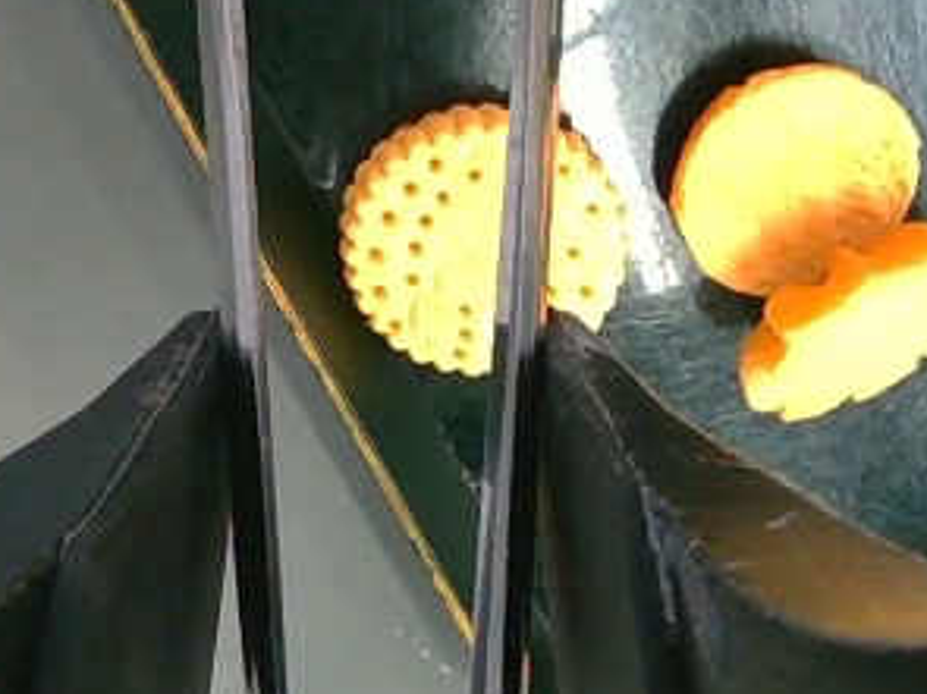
If the camera wanted to lean toward the orange cookie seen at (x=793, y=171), which way would it lean, right or left? Right.
If this image were split down the middle into two tiles, which tile would hold the orange cookie, right or left? Right.
